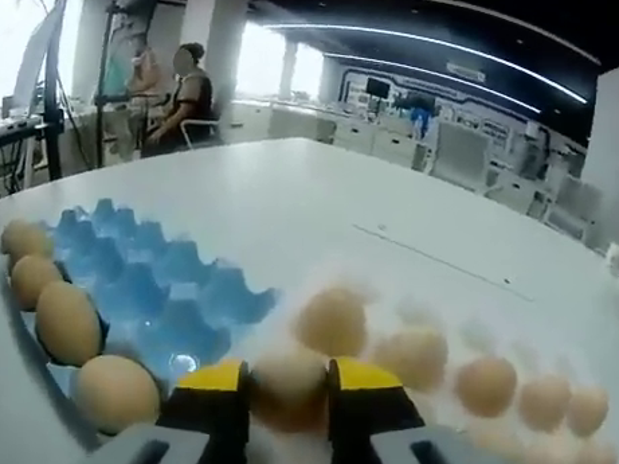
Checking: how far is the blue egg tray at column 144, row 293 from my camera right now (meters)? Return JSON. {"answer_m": 0.160}
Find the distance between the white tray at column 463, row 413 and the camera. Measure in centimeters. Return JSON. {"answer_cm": 11.4}
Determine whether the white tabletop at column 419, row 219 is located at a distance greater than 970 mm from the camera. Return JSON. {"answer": false}
